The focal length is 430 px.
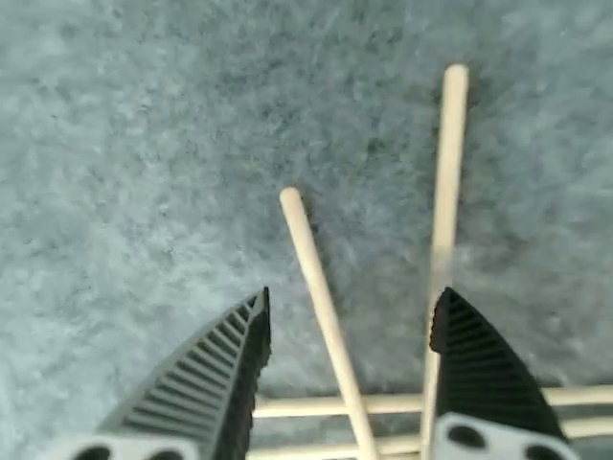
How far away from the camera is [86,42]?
0.115 m

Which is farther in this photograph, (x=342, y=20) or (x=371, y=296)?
(x=371, y=296)

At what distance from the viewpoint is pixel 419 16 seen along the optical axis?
0.112m

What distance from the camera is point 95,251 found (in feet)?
0.442

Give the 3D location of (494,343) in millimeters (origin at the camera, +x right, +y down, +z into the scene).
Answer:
(44, 26, 100)

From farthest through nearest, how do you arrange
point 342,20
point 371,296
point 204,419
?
1. point 371,296
2. point 342,20
3. point 204,419

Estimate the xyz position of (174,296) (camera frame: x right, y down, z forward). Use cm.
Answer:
(-4.2, 2.1, 14.0)

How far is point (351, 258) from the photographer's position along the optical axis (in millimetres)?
135

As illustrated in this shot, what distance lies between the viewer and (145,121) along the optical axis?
0.399ft

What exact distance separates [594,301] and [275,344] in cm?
10.4

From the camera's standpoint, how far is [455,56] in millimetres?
115

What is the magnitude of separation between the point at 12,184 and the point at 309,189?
8.8cm

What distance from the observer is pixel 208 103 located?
12.0 centimetres

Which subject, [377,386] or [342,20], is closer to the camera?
[342,20]

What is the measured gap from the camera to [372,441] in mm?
155

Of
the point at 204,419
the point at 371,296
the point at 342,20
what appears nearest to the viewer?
the point at 204,419

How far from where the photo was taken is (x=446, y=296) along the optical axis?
0.116 m

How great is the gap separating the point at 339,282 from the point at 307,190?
32 millimetres

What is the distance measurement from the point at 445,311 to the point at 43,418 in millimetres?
146

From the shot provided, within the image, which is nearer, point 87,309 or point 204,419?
point 204,419

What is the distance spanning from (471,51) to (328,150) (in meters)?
0.046

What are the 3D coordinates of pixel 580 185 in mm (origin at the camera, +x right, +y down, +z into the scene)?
(80, -13, 126)
